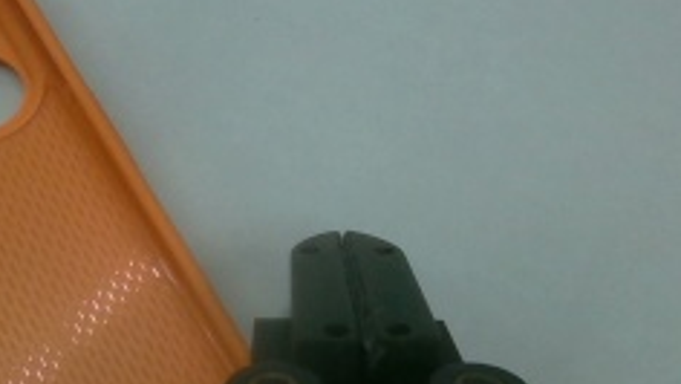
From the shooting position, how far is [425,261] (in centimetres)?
12.3

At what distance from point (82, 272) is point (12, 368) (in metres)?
0.02

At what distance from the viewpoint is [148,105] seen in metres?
0.12

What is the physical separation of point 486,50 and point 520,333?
6.7 centimetres

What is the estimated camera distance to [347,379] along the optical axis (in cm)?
6.6

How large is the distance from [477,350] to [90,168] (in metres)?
0.07

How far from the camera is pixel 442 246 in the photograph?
12.5 cm

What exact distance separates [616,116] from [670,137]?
0.01m

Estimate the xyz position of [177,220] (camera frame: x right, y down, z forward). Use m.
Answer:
(-0.030, 0.005, 0.114)

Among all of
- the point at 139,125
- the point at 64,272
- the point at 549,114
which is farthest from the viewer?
the point at 549,114

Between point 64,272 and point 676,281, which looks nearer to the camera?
point 64,272

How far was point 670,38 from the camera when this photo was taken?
0.559ft

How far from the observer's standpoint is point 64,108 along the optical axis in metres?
0.10

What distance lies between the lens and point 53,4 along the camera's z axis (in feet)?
0.42

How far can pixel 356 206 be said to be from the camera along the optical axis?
125 millimetres

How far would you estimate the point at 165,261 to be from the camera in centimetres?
9.6

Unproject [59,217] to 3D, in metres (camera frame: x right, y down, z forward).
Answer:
(-0.044, 0.004, 0.094)

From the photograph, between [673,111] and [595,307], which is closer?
[595,307]

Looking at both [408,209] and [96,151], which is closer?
[96,151]

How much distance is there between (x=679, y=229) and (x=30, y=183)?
13.1 centimetres

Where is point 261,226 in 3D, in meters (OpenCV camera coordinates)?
(-0.015, 0.007, 0.117)

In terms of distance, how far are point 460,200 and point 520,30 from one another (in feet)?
0.17

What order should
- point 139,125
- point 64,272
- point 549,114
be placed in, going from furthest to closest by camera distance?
point 549,114, point 139,125, point 64,272
